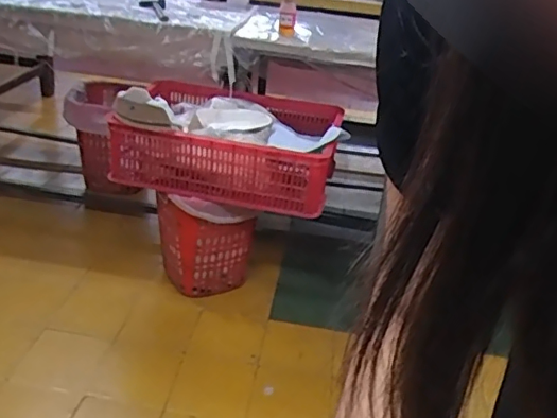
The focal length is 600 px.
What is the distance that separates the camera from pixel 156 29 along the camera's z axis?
1.805 meters

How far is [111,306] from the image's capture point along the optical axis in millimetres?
1761

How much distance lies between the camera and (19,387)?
4.731ft

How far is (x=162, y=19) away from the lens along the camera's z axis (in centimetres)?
184.3

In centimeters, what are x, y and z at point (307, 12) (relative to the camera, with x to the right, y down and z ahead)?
(9.8, -67.2, 204.6)

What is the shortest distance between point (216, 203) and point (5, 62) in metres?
1.582

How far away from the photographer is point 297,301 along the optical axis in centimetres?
178.7

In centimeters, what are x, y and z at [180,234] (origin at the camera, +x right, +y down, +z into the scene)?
(-26.8, 7.1, 164.1)

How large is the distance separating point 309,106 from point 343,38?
8.93 inches

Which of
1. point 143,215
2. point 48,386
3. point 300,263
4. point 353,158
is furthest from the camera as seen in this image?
point 353,158

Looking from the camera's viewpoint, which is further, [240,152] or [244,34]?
[244,34]

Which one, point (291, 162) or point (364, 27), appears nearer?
point (291, 162)

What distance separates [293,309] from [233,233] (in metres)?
0.292

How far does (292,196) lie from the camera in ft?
5.068

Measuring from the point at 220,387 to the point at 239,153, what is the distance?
1.920ft

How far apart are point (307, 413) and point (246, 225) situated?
1.752 ft

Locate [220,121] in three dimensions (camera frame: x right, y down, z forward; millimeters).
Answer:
(-163, -244, 1668)

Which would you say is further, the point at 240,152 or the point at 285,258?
the point at 285,258

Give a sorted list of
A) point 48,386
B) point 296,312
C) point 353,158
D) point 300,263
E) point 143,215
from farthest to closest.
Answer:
point 353,158, point 143,215, point 300,263, point 296,312, point 48,386

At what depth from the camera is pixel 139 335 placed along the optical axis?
165.9 cm

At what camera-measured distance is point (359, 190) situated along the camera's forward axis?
2562 millimetres

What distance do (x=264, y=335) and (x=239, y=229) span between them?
1.003ft

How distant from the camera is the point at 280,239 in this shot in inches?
82.09
